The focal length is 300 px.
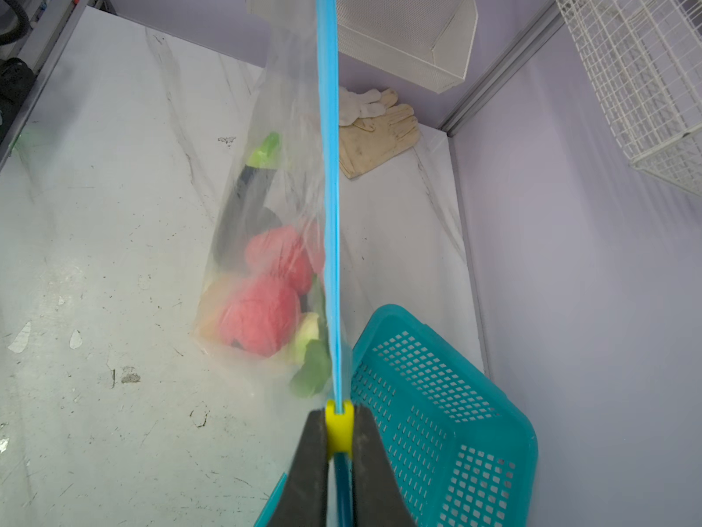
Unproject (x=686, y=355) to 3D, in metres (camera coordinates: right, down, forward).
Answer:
(0.351, 0.089, 0.332)

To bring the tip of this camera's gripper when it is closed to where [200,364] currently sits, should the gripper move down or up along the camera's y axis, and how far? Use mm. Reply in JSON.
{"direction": "down", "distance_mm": 67}

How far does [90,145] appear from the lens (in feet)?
1.24

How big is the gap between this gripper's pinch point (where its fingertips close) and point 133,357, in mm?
341

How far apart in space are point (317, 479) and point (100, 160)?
48.4 centimetres

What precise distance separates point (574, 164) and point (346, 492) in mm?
553

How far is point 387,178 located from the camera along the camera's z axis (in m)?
0.58

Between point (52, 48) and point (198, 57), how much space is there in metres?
0.20

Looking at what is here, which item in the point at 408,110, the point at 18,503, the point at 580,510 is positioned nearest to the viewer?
the point at 18,503

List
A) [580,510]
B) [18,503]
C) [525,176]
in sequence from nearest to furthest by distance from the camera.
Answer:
[18,503] < [580,510] < [525,176]

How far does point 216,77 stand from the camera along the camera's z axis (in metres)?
0.49

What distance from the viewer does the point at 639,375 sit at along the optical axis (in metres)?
0.36

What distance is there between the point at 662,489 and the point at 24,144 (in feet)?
2.69

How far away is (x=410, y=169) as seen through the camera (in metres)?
0.61

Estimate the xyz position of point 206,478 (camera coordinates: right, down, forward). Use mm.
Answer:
(-160, 222, 325)

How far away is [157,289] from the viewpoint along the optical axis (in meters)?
0.36

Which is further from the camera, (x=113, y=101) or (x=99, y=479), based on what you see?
(x=113, y=101)

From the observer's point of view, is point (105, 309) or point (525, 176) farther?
point (525, 176)

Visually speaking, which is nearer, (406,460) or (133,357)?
(133,357)

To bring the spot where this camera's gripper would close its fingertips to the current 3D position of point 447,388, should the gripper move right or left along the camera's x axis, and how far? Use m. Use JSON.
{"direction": "right", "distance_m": 0.136}

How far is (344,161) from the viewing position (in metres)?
0.54

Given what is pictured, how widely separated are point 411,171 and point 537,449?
46.4 cm

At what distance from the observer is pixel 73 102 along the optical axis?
0.38 metres

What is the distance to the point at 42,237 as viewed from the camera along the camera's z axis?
1.070 ft

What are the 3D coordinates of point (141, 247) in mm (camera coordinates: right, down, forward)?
(-269, -19, 366)

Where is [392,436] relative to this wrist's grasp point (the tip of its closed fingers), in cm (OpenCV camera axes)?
(6.2, 17.6, 32.6)

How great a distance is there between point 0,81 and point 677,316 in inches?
32.83
